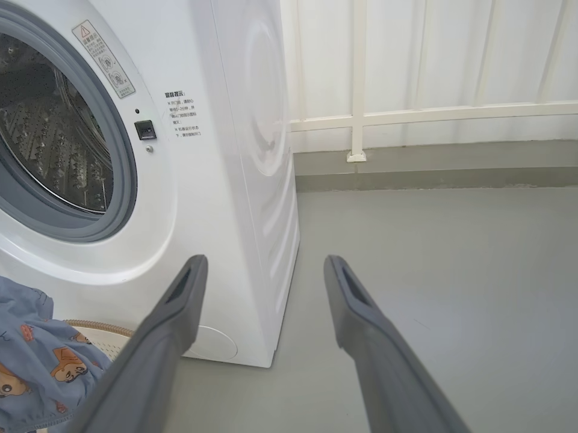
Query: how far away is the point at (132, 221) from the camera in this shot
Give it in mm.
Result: around 413 mm
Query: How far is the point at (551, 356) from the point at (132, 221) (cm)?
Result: around 72 cm
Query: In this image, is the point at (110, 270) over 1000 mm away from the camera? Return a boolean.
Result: false
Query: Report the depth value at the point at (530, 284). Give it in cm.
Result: around 68 cm
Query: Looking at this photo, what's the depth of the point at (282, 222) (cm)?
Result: around 61 cm
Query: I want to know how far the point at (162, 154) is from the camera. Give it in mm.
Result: around 345 mm
